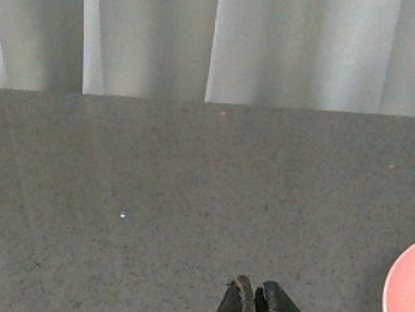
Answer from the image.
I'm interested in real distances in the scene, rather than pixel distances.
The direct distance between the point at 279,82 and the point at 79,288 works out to 388 millimeters.
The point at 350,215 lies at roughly 534 millimeters from the camera.
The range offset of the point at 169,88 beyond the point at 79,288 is 308 millimeters.
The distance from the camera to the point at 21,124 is 693 millimeters.
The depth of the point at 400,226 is 521 millimeters.
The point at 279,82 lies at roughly 731 millimeters from the camera.
